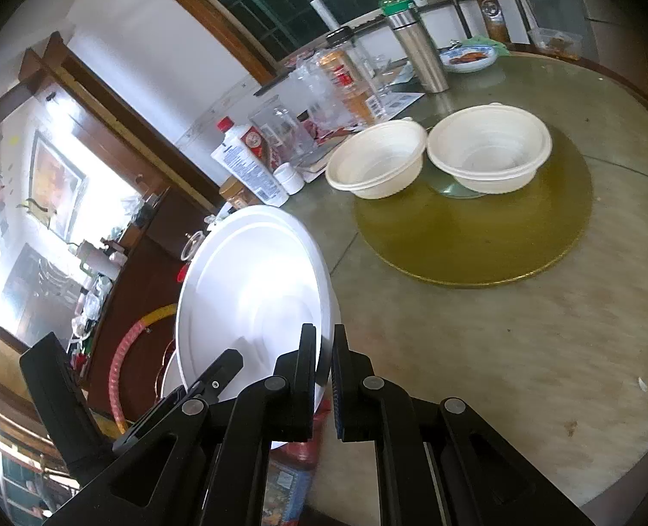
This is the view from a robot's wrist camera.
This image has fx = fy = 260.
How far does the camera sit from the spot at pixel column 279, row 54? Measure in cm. 126.6
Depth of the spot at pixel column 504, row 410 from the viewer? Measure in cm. 15.1
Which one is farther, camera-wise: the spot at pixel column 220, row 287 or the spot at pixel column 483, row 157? spot at pixel column 483, row 157
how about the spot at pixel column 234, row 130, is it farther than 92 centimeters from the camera Nope.
